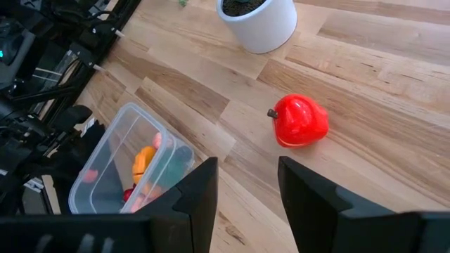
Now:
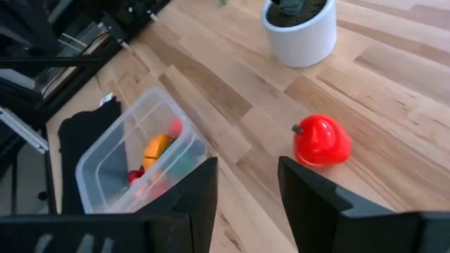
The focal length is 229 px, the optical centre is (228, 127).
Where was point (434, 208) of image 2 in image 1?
[418, 161]
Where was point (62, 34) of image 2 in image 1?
[36, 69]
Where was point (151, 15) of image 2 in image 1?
[116, 31]
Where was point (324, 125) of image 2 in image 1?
[298, 104]
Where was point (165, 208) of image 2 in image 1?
on the gripper
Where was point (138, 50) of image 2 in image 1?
[110, 69]
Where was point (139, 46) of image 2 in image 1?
[111, 65]
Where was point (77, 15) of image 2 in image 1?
[45, 48]
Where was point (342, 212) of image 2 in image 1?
on the gripper
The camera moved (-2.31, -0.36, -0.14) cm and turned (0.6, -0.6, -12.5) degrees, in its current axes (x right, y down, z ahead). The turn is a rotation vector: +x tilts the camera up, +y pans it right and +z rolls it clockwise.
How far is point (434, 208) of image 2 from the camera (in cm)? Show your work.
Same point in image 1: (418, 161)
Lens distortion: small
Corrected for the turn = (418, 161) rotated by (-0.6, 0.6, 12.5) degrees = (410, 205)
Shift in x = 410 - 434 = -24 px
Pixels from centre = 410 - 228 = 182 px
Depth = (focal length · move right - pixels from centre · move ahead) / shift = (229 · (-2.31) - 182 · (-0.14)) / (-24) = (-528.99 - (-25.48)) / (-24) = -503.51 / (-24) = 21.0 cm
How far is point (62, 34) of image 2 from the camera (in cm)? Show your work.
Same point in image 1: (36, 69)
Lens distortion: small
Corrected for the turn = (36, 69) rotated by (-0.6, 0.6, 12.5) degrees = (57, 33)
Shift in x = 57 - 62 = -5 px, too small to triangulate
Estimated depth ≈ 87.0 cm
